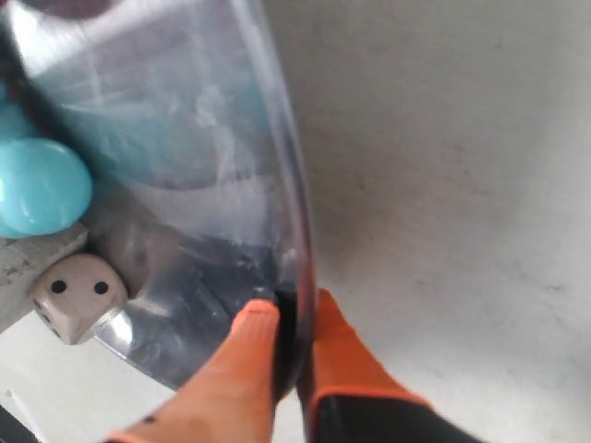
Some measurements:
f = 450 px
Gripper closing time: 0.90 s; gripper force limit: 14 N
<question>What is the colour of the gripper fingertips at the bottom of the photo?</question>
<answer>The gripper fingertips are orange and black.</answer>
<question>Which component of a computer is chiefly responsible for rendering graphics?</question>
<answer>The graphics processing unit (GPU)</answer>
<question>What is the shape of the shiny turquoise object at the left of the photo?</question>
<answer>The turquoise object has a rounded, ball-like shape.</answer>
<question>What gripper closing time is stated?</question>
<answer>0.90 s</answer>
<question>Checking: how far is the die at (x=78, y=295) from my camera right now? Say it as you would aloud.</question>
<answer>Seven inches.</answer>
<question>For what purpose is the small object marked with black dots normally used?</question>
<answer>It is normally rolled in games to produce a random number.</answer>
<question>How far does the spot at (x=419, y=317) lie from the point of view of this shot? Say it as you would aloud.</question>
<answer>Five inches.</answer>
